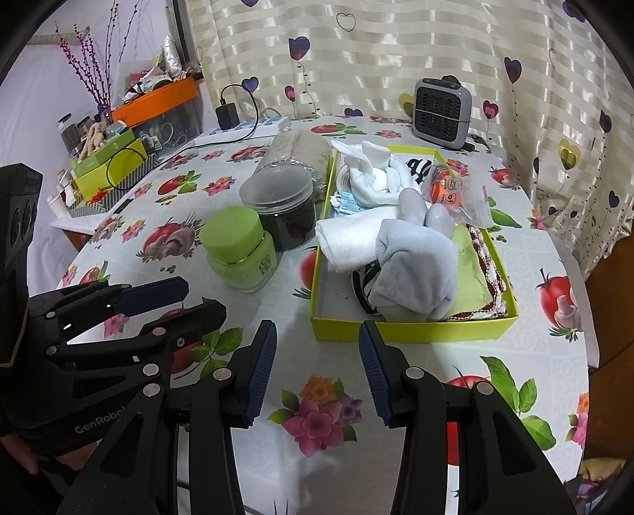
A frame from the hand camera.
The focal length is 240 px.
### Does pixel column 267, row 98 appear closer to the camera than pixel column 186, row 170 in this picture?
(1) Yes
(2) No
(2) No

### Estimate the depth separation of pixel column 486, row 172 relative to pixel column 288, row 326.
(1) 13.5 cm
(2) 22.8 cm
(1) 13.5 cm

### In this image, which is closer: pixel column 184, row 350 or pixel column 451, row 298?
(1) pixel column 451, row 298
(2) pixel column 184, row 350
(1) pixel column 451, row 298

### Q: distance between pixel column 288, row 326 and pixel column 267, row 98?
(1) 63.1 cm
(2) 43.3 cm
(1) 63.1 cm

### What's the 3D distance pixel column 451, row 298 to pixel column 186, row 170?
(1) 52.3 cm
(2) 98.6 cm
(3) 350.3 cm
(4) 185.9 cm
(1) 52.3 cm

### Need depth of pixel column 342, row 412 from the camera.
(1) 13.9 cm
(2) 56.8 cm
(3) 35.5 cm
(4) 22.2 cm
(1) 13.9 cm

